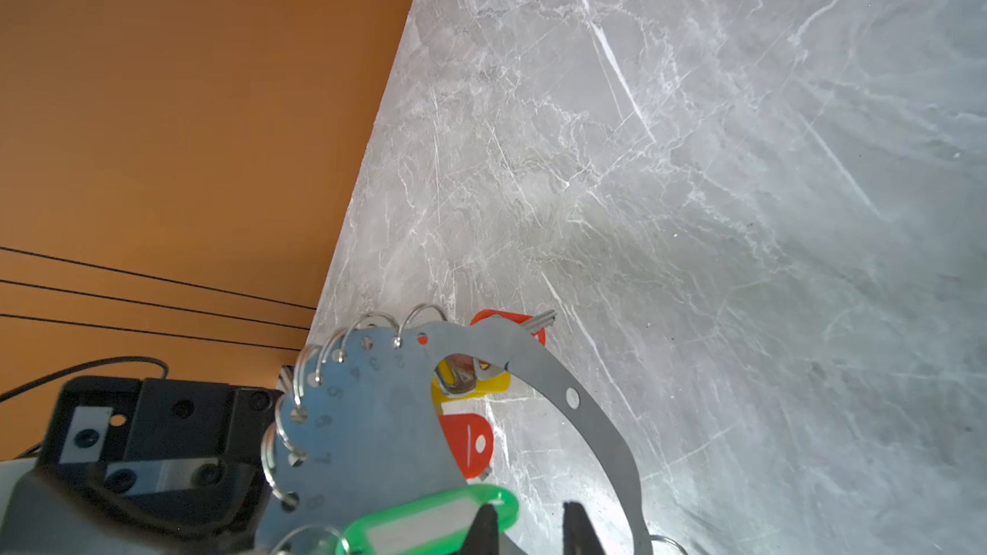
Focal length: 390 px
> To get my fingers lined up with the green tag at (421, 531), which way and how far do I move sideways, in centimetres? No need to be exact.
3cm to the left
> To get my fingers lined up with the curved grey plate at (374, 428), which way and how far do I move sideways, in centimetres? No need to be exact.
4cm to the left
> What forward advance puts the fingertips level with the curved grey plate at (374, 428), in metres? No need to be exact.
roughly 0.02m
